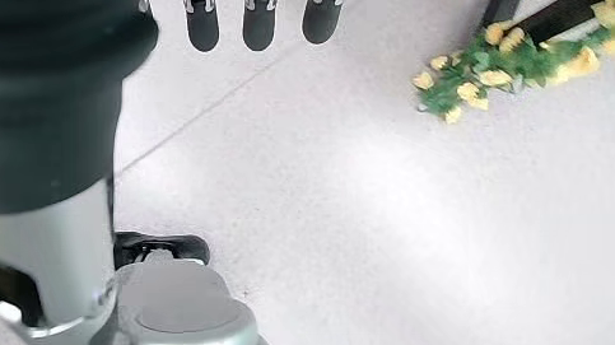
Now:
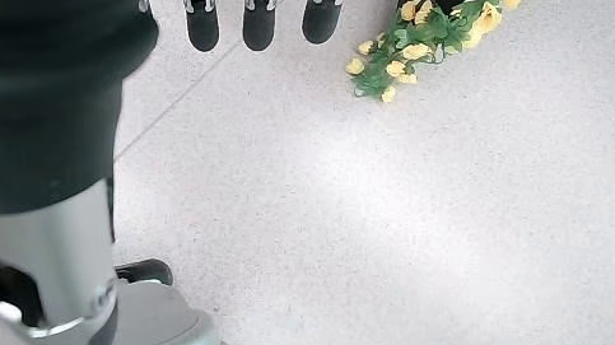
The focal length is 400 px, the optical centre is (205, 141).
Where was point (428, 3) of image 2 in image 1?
[519, 31]
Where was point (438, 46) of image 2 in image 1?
[518, 76]
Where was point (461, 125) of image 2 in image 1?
[522, 157]
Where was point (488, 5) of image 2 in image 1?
[586, 49]
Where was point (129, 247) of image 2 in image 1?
[174, 221]
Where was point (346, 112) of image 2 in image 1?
[406, 125]
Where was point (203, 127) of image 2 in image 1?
[259, 118]
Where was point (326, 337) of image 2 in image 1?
[347, 339]
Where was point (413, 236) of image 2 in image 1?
[450, 259]
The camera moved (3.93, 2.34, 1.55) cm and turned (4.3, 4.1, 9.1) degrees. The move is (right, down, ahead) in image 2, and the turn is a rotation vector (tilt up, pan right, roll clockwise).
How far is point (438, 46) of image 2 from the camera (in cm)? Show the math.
Same point in image 1: (518, 76)
Lens distortion: small
With the camera's turn undone = (518, 76) rotated by (-4.3, -4.1, -9.1) degrees = (460, 66)
Disparity in x = 460 − 438 = 22 px
Pixels from centre = 460 − 205 = 255 px
Depth = (focal length × move right − pixels from centre × move ahead) ÷ disparity = (400 × 3.93 − 255 × 1.55) ÷ 22 = (1572 − 395.25) ÷ 22 = 1176.75 ÷ 22 = 53.5 cm
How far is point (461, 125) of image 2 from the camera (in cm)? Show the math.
Same point in image 1: (522, 157)
Lens distortion: small
With the camera's turn undone = (522, 157) rotated by (-4.3, -4.1, -9.1) degrees = (479, 140)
Disparity in x = 479 − 461 = 18 px
Pixels from centre = 479 − 205 = 274 px
Depth = (focal length × move right − pixels from centre × move ahead) ÷ disparity = (400 × 3.93 − 274 × 1.55) ÷ 18 = (1572 − 424.7) ÷ 18 = 1147.3 ÷ 18 = 63.7 cm
